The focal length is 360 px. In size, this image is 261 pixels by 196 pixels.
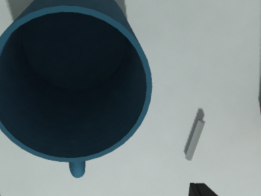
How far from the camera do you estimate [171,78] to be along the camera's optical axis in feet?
1.035

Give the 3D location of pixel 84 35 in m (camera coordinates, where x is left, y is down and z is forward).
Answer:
(0.037, -0.051, 0.287)

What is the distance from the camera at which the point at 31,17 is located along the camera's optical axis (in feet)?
0.563

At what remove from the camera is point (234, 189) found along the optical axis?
37.1 centimetres

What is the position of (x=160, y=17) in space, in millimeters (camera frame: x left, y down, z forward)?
(-24, -65, 293)

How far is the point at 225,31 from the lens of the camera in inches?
11.98

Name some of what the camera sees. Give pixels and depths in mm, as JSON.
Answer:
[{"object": "mug", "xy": [68, 77], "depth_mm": 300}]

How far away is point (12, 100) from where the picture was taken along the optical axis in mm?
222

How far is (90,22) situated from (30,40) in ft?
0.169

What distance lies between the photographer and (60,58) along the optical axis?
29.3 cm

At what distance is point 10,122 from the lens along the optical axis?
0.203m

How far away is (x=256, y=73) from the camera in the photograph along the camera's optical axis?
1.058ft
